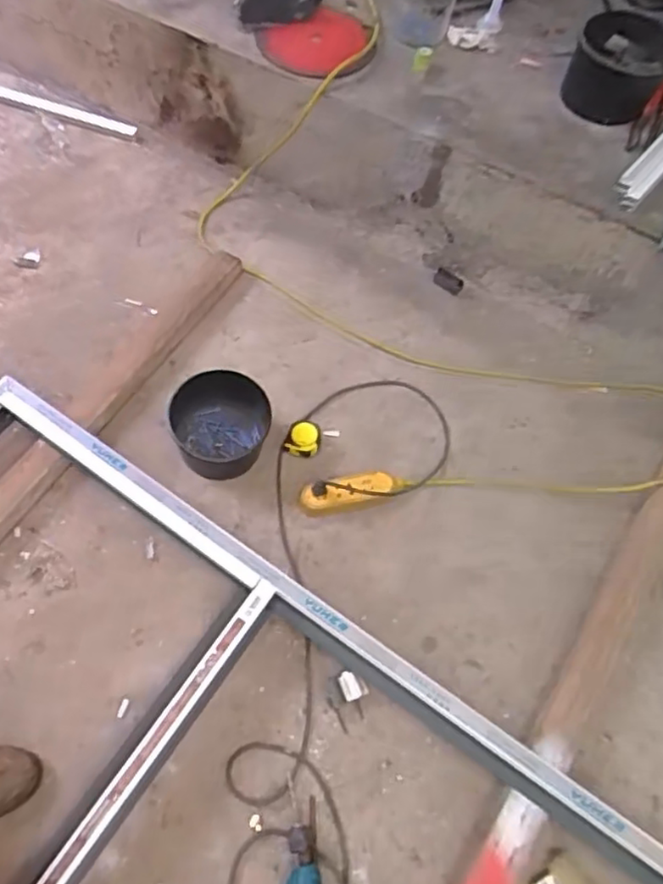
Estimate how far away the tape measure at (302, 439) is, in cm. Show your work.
Edge pixels: (284, 439), (322, 439)
Physical size ≈ 6.8 cm
Size in the image = 322 - 284 = 38 px
Focal length ≈ 660 px
Depth = focal length * physical size / size in the image = 660 * 6.8 / 38 = 118.1 cm
